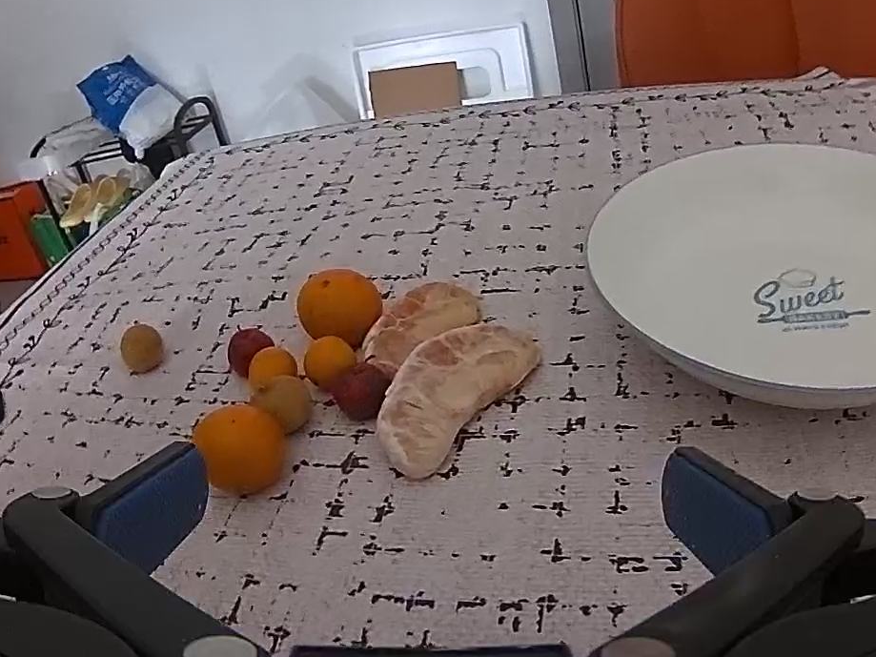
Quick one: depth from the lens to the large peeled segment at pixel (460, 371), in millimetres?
Measured from the camera, the large peeled segment at pixel (460, 371) is 300 mm away.
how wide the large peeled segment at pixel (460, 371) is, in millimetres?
The breadth of the large peeled segment at pixel (460, 371) is about 38 mm.
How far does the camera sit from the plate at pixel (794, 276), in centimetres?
The plate at pixel (794, 276) appears at a camera distance of 31.6 cm.
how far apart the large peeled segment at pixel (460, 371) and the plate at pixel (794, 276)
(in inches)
The direct distance between the large peeled segment at pixel (460, 371) and the plate at pixel (794, 276) works out to 6.7 in.
